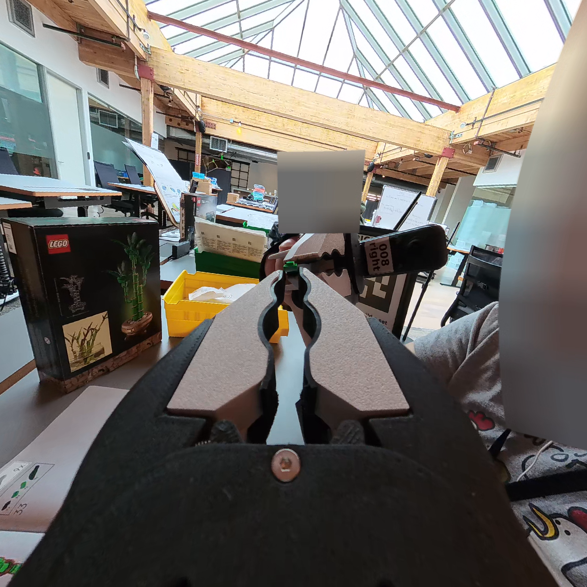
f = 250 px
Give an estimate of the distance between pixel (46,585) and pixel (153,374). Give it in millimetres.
42 mm
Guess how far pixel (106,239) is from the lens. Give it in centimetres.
38.5 cm
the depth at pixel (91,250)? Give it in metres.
0.369 m
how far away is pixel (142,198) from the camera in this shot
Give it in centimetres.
424.5 cm
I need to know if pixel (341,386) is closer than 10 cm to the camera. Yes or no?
yes
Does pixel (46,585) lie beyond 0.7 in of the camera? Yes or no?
yes
